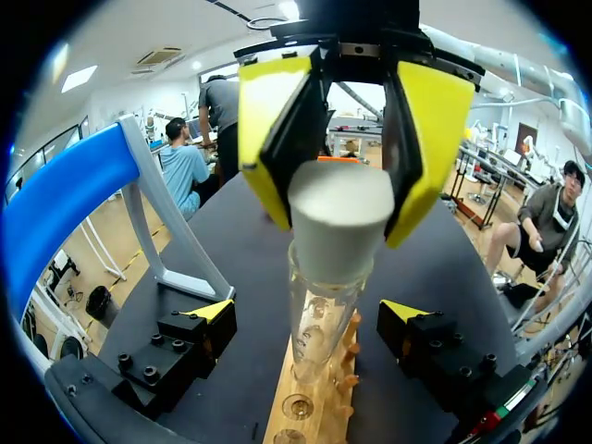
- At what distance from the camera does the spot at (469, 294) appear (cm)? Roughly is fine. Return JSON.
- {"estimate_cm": 24}
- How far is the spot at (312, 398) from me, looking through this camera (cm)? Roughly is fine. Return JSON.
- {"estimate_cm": 15}
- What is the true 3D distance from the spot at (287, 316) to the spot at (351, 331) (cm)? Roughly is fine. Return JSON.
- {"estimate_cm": 10}
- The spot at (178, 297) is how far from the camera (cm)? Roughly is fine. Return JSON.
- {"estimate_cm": 26}
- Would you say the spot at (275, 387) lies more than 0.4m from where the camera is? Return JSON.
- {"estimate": false}
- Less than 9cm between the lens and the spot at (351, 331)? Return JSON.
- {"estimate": false}
